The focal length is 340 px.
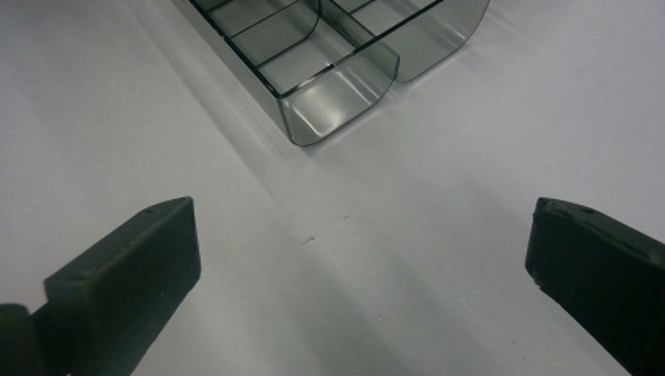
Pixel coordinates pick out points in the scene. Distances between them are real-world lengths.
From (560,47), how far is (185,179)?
0.681 feet

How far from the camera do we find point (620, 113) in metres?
0.164

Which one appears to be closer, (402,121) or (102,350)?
(102,350)

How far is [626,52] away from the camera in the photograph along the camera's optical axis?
0.585 ft

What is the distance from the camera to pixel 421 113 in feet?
0.560

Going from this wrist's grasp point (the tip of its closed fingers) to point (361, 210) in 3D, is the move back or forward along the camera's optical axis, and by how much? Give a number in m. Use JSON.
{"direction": "forward", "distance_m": 0.040}

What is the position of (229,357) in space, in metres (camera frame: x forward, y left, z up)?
(0.131, 0.039, -0.066)

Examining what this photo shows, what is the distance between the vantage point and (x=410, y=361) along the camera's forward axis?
0.127 metres

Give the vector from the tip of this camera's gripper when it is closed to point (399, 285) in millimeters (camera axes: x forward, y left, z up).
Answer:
(26, -18, -34)

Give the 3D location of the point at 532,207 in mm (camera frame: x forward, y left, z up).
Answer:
(148, -87, -9)

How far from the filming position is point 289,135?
150 millimetres

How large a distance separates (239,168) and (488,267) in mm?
119

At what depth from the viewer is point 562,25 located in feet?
0.619

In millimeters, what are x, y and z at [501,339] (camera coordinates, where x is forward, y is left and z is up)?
(128, -64, -58)

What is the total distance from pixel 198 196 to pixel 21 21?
7.23 inches

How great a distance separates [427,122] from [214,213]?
4.37 inches

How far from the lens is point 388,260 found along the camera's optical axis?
14.3 cm

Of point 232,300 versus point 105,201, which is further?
point 105,201

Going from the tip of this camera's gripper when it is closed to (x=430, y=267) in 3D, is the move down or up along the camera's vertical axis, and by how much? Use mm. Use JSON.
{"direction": "down", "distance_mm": 26}

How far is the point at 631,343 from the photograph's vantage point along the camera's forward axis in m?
0.061

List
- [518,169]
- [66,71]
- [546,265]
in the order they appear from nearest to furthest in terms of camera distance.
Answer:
[546,265] → [518,169] → [66,71]

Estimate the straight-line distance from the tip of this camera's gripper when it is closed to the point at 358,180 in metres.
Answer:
0.047

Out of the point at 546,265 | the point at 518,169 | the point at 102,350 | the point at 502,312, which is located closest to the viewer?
the point at 102,350

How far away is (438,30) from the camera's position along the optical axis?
15.7cm

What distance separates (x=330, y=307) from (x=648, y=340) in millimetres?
97

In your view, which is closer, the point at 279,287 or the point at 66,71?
the point at 279,287

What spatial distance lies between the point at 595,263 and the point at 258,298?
11.4cm
